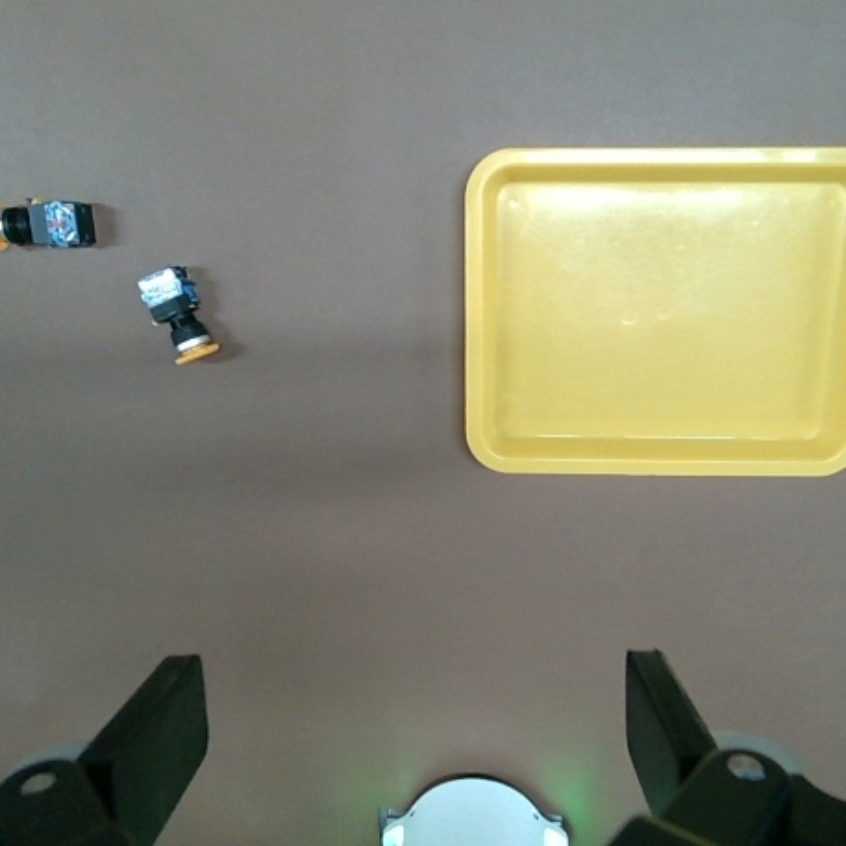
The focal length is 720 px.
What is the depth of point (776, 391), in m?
0.611
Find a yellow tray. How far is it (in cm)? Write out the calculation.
Pixel: (674, 304)
Edge pixels: (682, 150), (682, 472)
Apparent size = 472 - 150 = 322 px
Real size ~ 26.0 cm
Distance from the camera = focal length * real size / apparent size = 720 * 26.0 / 322 = 58.1 cm
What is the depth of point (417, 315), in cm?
61.2
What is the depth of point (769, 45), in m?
0.548
